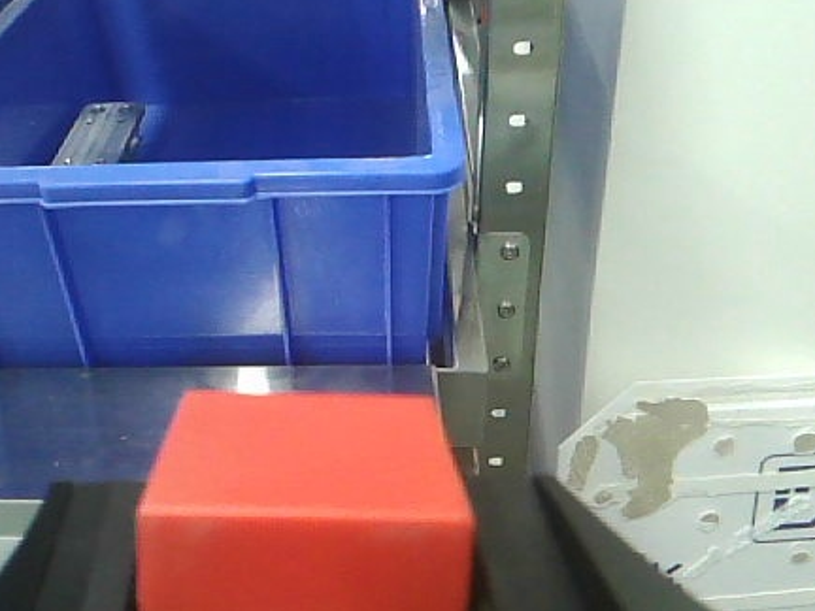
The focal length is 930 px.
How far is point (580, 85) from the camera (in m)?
0.779
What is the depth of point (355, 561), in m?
0.086
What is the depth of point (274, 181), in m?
0.506
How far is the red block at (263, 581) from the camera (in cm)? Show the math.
True size ≈ 3.1 cm
Edge pixels: (138, 581), (470, 581)
Size in the image = 470 - 138 = 332 px
Depth = focal length · true size / size in the image = 930 · 3.1 / 332 = 8.7 cm
